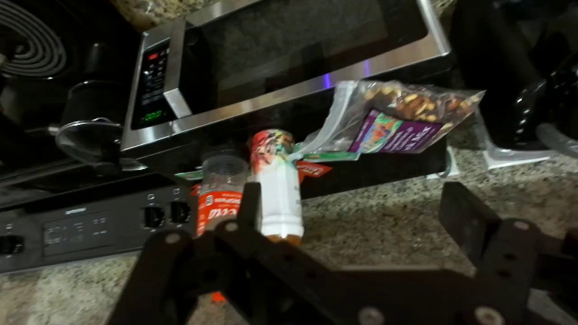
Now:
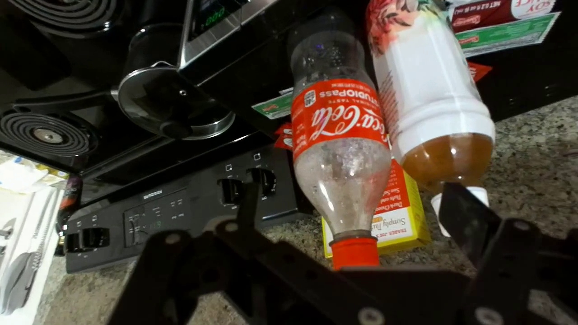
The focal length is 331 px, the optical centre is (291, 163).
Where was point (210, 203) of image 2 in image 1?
[132, 224]
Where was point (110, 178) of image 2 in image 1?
[25, 186]
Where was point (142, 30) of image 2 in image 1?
[85, 82]
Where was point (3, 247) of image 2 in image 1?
out of view
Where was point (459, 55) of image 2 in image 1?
[293, 184]
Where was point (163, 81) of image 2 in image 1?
[101, 131]
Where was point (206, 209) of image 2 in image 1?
[126, 229]
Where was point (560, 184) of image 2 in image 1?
[378, 234]
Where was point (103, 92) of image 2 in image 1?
[42, 128]
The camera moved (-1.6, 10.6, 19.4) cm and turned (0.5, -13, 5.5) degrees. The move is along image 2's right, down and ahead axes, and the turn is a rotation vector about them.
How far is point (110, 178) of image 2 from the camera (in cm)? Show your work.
Match in image 1: (25, 186)
Lens distortion: small
With the camera's turn undone = (25, 186) rotated by (-0.5, 13, -5.5) degrees = (134, 204)
Shift in y = 204 − 178 = 26 px
Pixels from centre = 204 − 163 = 41 px
Depth = (focal length × move down − pixels from centre × move ahead) / shift = (331 × 10.6 − 41 × 19.4) / 26 = (3508.6 − 795.4) / 26 = 2713.2 / 26 = 104.4 cm
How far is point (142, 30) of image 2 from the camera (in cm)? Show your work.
Match in image 1: (85, 82)
Lens distortion: small
With the camera's turn undone = (85, 82) rotated by (-0.5, 13, -5.5) degrees = (172, 108)
Shift in y = 108 − 30 = 78 px
Pixels from centre = 108 − 163 = -55 px
Depth = (focal length × move down − pixels from centre × move ahead) / shift = (331 × 10.6 − (-55) × 19.4) / 78 = (3508.6 − (-1067)) / 78 = 4575.6 / 78 = 58.7 cm
